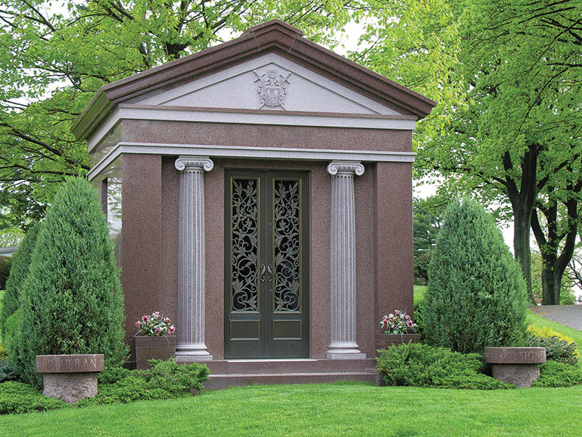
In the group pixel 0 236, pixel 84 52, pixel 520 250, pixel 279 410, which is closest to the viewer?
pixel 279 410

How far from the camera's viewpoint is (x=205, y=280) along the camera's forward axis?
32.5 feet

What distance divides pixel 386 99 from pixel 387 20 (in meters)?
7.06

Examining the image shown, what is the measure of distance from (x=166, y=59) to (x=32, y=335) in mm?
9875

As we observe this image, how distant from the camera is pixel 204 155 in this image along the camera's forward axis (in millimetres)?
9922

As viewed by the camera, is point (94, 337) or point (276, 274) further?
point (276, 274)

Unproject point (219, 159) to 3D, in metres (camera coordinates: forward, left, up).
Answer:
(10.15, 1.01, 0.83)

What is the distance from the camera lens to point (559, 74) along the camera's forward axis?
19281 mm

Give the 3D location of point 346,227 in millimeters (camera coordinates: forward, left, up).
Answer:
(10250, -793, -130)

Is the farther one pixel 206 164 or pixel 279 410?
pixel 206 164

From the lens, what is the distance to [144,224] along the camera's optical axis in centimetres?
962

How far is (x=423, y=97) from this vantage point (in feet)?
33.9

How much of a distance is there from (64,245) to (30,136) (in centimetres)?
871

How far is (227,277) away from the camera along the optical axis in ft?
33.0

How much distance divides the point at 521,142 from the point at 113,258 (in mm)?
14613

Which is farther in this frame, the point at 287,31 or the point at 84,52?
the point at 84,52

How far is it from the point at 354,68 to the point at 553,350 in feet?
15.9

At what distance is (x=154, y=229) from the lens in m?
9.66

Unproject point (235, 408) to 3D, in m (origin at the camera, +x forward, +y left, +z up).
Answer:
(7.26, 0.56, -1.92)

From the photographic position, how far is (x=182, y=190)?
390 inches

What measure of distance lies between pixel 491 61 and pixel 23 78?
47.8 feet

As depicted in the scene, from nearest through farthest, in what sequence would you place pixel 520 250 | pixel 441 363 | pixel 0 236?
pixel 441 363
pixel 520 250
pixel 0 236

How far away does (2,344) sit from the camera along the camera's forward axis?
11.7m
